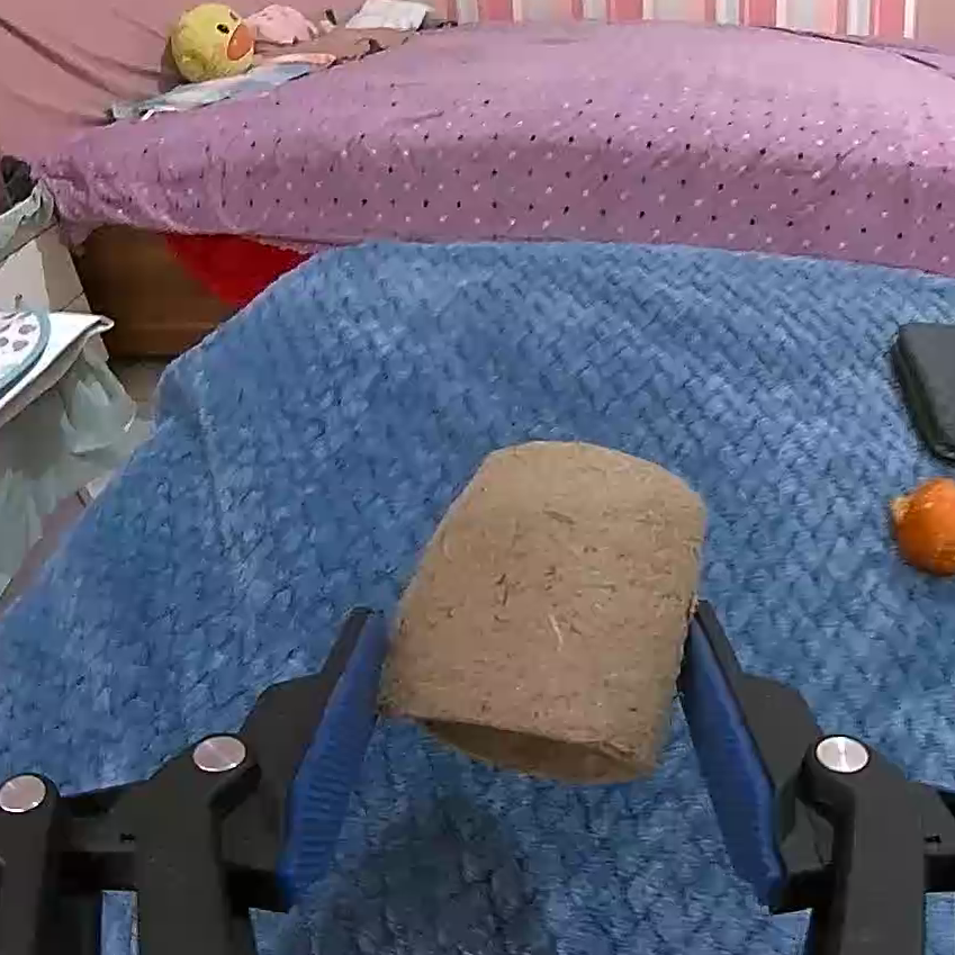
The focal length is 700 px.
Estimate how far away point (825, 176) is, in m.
0.78
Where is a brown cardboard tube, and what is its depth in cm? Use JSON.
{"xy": [546, 620], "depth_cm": 10.5}
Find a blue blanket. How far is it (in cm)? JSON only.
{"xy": [414, 365], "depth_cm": 30.8}
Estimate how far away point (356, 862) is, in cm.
15.0
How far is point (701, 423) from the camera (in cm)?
27.1
